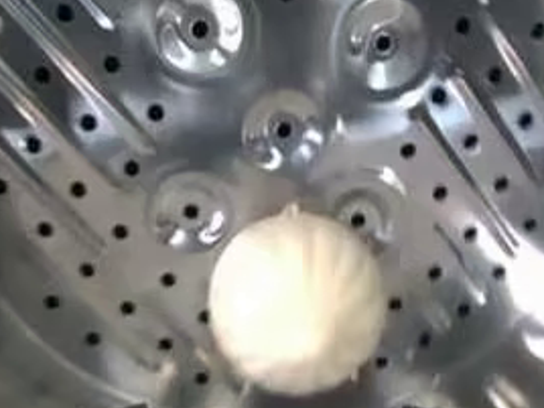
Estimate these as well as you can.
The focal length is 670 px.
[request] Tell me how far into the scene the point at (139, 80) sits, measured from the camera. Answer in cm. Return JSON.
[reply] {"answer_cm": 26.8}
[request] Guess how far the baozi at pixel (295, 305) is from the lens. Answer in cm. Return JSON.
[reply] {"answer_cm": 25.8}
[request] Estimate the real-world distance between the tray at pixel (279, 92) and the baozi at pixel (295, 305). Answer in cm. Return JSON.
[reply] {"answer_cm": 8.7}
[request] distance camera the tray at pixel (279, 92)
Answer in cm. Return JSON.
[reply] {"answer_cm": 27.6}
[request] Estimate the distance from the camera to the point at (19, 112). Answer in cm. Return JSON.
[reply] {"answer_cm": 26.4}
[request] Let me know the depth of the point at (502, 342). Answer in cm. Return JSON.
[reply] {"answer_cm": 31.2}
